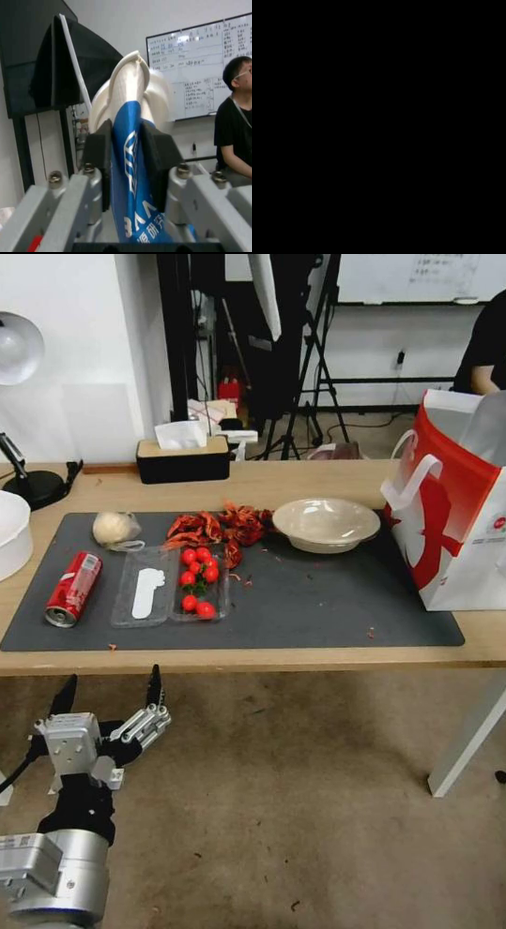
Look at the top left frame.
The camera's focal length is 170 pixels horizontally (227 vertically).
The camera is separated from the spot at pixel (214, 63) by 2.3 meters.
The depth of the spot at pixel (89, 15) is 2.4 meters.
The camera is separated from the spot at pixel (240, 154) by 1.5 meters.
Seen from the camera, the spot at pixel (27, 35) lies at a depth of 0.7 meters.
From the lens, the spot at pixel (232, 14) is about 2.4 meters away.
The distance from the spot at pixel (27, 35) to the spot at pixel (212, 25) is 2.3 meters.
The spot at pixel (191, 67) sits 2.3 meters from the camera.
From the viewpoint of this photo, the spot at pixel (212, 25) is 2.3 meters away.
